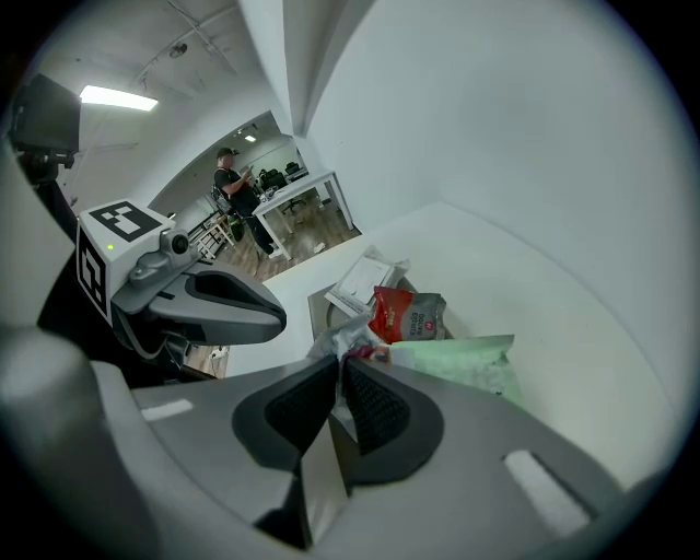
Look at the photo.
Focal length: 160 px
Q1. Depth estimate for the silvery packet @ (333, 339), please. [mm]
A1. Approx. 112 millimeters

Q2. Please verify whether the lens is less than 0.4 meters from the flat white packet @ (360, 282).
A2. Yes

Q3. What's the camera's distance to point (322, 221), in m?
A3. Approx. 2.613 meters

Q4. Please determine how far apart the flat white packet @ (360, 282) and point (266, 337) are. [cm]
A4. Approx. 10.5 centimeters

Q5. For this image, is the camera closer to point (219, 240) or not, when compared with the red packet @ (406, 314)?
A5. No

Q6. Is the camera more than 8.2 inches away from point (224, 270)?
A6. No

